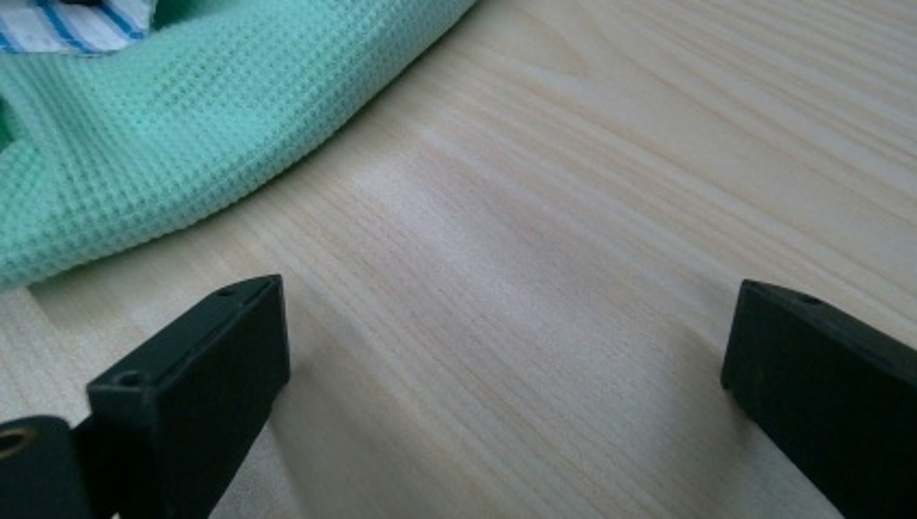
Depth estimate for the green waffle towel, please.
It's about 11.1cm away.
